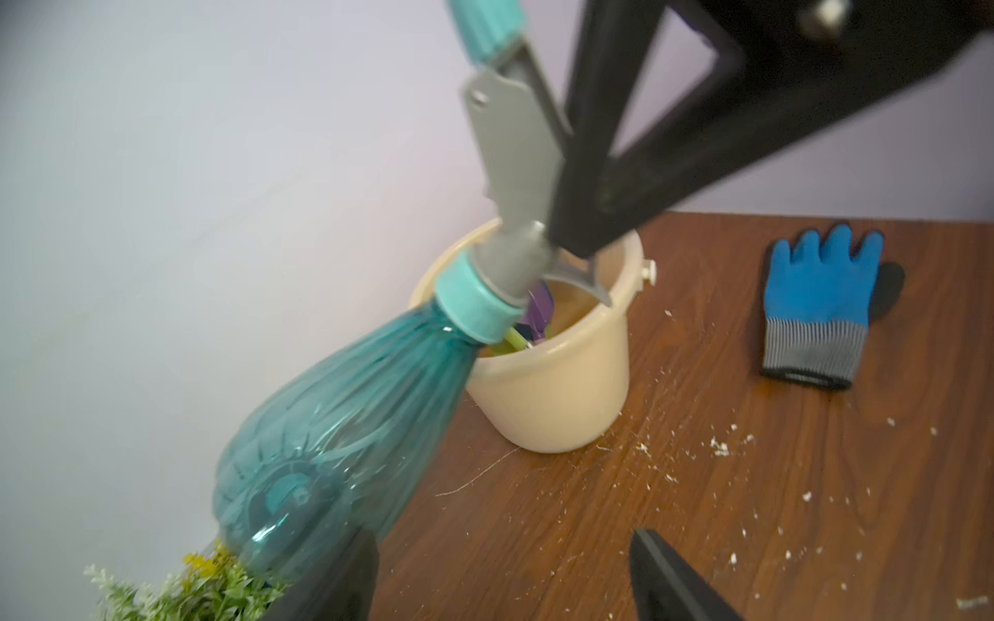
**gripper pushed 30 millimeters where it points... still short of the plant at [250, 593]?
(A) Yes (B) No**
A

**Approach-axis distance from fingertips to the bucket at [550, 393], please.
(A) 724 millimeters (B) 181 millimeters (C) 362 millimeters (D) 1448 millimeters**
B

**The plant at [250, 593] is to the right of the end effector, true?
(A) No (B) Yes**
A

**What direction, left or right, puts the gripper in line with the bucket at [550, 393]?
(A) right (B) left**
A

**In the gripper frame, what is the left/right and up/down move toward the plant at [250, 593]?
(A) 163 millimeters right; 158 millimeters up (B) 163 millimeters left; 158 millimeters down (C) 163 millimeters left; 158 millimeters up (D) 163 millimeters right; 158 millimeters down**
B

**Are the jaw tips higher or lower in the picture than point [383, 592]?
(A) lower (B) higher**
B

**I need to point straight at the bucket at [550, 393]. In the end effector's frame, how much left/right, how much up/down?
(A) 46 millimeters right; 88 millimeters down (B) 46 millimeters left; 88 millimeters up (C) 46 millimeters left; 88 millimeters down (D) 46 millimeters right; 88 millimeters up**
A

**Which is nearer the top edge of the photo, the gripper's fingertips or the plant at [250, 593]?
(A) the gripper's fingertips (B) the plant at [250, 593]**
A

